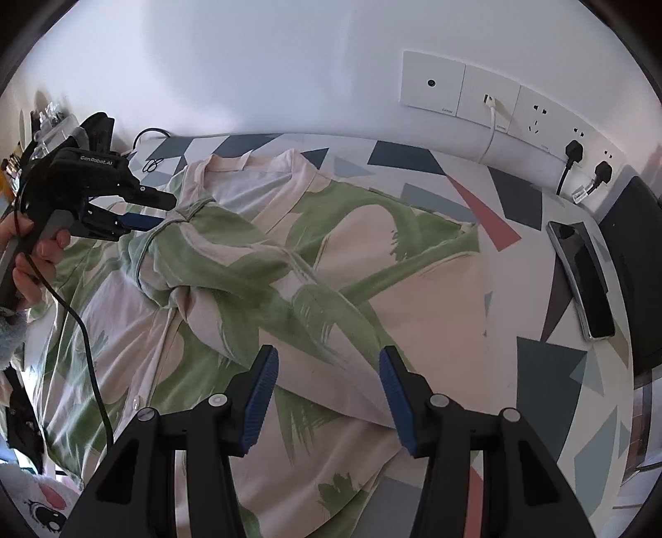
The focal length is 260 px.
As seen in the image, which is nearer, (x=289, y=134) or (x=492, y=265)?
(x=492, y=265)

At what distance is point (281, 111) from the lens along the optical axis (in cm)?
34.3

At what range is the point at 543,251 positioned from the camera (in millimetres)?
224

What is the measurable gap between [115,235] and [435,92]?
43.8cm

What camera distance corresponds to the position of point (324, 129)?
1.175 ft

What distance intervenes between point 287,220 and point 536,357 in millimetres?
280

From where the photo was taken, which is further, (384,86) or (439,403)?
(384,86)

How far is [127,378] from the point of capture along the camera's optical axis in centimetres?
17.2

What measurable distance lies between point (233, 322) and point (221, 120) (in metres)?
0.404

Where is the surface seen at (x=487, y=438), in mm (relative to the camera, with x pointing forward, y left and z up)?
(61, -53, -50)

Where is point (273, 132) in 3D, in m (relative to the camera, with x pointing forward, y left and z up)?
(0.380, 0.095, 0.267)

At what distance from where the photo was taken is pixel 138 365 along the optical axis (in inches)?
7.06

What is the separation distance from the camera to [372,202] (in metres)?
0.263

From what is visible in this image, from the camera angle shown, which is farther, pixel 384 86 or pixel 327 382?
pixel 384 86

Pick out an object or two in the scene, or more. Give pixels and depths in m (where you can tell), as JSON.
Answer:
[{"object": "phone", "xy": [583, 282]}, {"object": "black box", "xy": [637, 264]}, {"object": "sleeve cuff", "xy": [190, 211], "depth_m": 0.235}, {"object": "patterned tabletop", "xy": [413, 159], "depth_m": 0.312}, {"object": "cable", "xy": [88, 350]}, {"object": "cream button-up shirt", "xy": [413, 289], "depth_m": 0.199}]

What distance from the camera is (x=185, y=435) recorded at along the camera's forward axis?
0.063m

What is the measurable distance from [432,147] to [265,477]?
1.467 ft

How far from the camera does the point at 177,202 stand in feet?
0.921
